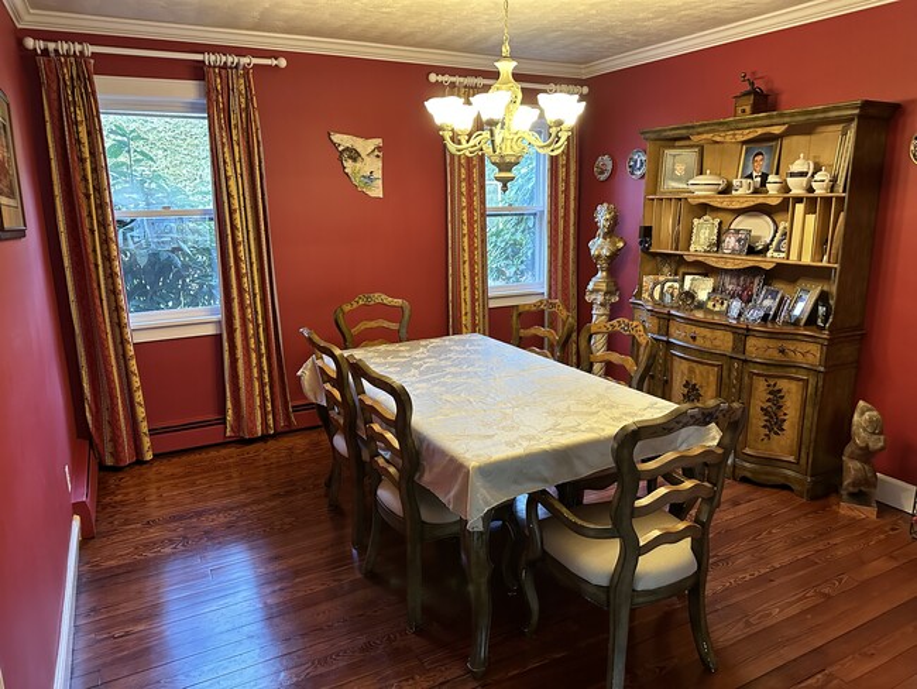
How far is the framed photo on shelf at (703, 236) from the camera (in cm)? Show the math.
Opposite edges: (705, 215), (705, 252)
Actual span ≈ 23.0 cm
Span in the image = 252 - 215 = 37 px
Focal length ≈ 630 px
Depth = focal length × actual span / span in the image = 630 × 23.0 / 37 = 391.6 cm
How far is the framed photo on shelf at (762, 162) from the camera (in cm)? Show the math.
Opposite edges: (757, 142), (757, 190)
Actual span ≈ 27.4 cm
Span in the image = 190 - 142 = 48 px
Depth = focal length × actual span / span in the image = 630 × 27.4 / 48 = 359.6 cm
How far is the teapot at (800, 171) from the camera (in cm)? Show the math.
Opposite edges: (803, 153), (793, 193)
Actual span ≈ 21.3 cm
Span in the image = √((803 - 793)² + (193 - 153)²) = 41 px
Depth = focal length × actual span / span in the image = 630 × 21.3 / 41 = 327.3 cm
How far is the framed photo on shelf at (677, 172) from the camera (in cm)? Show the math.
Opposite edges: (680, 148), (680, 191)
Actual span ≈ 27.6 cm
Span in the image = 191 - 148 = 43 px
Depth = focal length × actual span / span in the image = 630 × 27.6 / 43 = 404.4 cm
